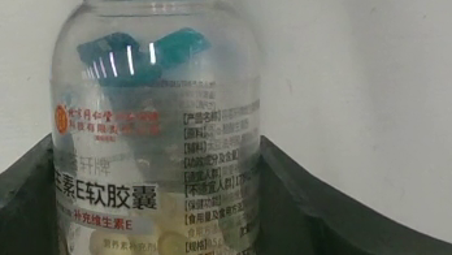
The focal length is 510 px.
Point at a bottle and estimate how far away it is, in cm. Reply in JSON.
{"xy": [156, 63], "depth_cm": 10.0}
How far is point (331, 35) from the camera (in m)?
0.334
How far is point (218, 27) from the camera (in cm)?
10.6
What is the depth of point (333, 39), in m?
0.334
